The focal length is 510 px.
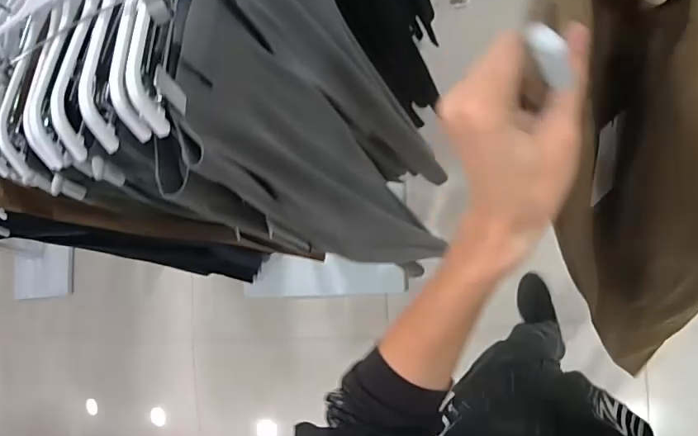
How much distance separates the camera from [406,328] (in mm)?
355

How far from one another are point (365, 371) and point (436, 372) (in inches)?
2.74

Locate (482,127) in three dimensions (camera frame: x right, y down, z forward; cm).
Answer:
(6.9, -4.8, 25.8)

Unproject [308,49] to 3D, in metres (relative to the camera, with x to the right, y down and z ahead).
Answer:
(-0.075, -0.255, 0.759)

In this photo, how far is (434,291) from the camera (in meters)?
0.34

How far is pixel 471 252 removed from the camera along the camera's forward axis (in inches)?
12.21

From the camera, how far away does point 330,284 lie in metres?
1.76

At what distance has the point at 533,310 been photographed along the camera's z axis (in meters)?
1.49

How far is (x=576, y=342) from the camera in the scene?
143.7 cm

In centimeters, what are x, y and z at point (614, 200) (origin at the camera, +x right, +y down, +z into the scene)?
(27.8, -2.0, 48.2)

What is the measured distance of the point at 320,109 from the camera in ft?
2.54

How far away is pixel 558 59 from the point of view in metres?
0.22

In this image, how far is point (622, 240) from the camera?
0.52m
